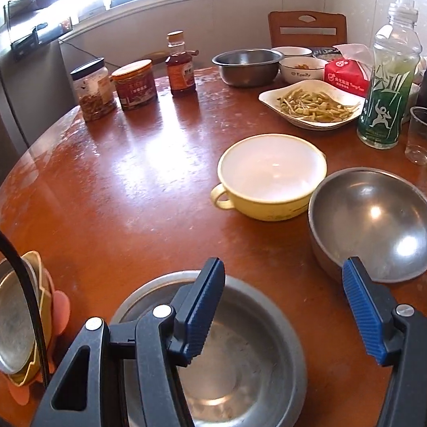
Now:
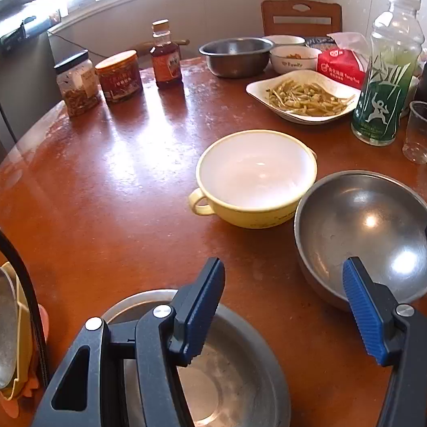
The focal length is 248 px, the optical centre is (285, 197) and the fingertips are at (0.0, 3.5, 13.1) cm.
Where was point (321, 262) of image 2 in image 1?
[332, 249]
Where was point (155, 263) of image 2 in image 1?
[177, 253]
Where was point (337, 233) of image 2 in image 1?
[346, 223]
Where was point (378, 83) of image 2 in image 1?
[381, 90]
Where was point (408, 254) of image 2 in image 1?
[410, 241]
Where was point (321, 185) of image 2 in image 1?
[330, 180]
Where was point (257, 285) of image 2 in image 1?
[273, 271]
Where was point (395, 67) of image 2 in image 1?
[395, 76]
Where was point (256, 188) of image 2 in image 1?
[272, 186]
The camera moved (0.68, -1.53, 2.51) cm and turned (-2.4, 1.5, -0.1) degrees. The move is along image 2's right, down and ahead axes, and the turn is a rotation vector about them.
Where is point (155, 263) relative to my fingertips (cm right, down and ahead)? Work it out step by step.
In image 1: (177, 253)
Lens distortion: too large to triangulate
Depth by eye ≈ 20.5 cm
Right of the camera ≈ -12.3 cm
Down from the camera ≈ 6.2 cm
From the fingertips = (right, down, depth) − fingertips = (-12.3, 6.2, 20.5) − (0.0, 3.5, 13.1) = (-12.3, 2.7, 7.4) cm
Between the fingers? no
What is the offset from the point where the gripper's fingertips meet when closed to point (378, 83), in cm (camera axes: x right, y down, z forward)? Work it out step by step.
In image 1: (381, 90)
Lens distortion: too large to triangulate
Depth by eye ≈ 27.4 cm
Right of the camera ≈ 11.7 cm
Down from the camera ≈ -14.4 cm
From the fingertips = (right, down, depth) − fingertips = (11.7, -14.4, 27.4) − (0.0, 3.5, 13.1) = (11.7, -17.9, 14.3) cm
Between the fingers? no
